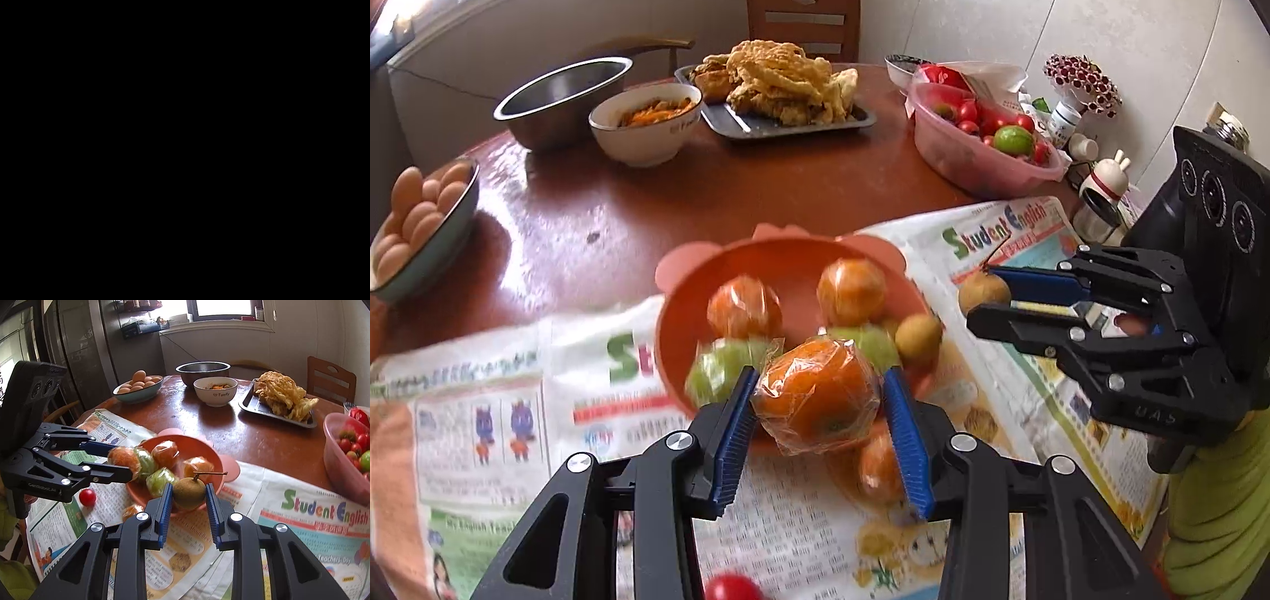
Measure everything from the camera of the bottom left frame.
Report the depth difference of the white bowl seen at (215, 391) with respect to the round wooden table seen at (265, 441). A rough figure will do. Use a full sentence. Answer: From the viewpoint, the white bowl seen at (215, 391) is farther than the round wooden table seen at (265, 441) by approximately 61 mm.
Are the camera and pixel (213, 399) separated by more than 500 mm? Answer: No
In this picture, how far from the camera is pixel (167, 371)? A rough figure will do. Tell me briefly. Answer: Measured from the camera, pixel (167, 371) is 1219 mm away.
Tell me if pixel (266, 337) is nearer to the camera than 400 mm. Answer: No
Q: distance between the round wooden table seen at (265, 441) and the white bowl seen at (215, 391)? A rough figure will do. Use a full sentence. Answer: The straight-line distance between the round wooden table seen at (265, 441) and the white bowl seen at (215, 391) is 156 mm.
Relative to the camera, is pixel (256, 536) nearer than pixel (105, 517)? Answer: Yes
